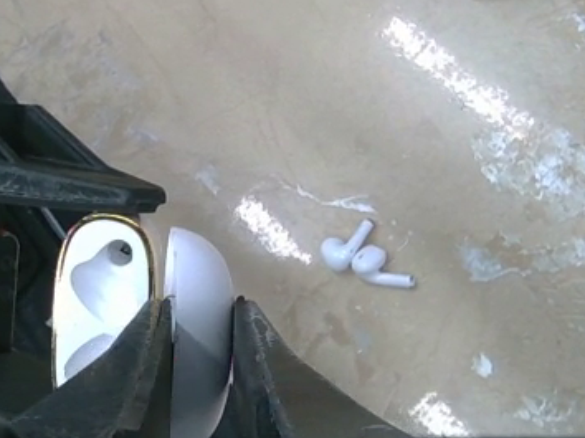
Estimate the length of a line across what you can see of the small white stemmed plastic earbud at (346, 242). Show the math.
True size ≈ 3.1 cm
Opposite edges: (326, 263), (369, 220)
Size in pixels = √((369 - 326)² + (263 - 220)²) = 61 px
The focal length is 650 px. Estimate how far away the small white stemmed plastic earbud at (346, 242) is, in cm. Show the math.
Depth = focal length × true size / size in pixels = 650 × 3.1 / 61 = 33.0 cm
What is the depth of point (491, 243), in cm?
30.5
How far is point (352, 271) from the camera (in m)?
0.338
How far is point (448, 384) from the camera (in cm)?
30.7
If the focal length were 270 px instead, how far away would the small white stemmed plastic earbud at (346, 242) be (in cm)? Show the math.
Depth = focal length × true size / size in pixels = 270 × 3.1 / 61 = 13.7 cm
